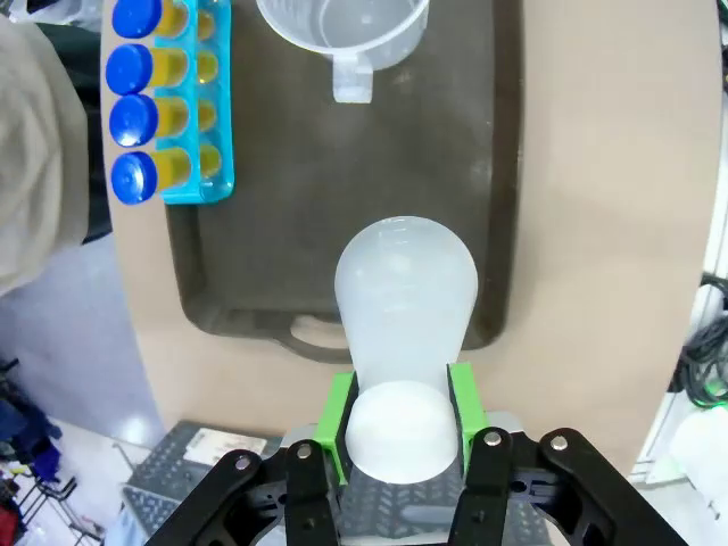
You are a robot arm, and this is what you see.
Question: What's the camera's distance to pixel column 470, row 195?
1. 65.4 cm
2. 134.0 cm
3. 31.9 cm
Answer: 3. 31.9 cm

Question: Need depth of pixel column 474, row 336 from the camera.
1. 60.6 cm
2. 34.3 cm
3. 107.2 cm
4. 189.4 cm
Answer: 2. 34.3 cm

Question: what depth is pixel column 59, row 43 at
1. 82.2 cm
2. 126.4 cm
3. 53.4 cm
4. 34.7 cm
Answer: 4. 34.7 cm

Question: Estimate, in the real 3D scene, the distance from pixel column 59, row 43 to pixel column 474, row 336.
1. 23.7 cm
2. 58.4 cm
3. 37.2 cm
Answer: 2. 58.4 cm

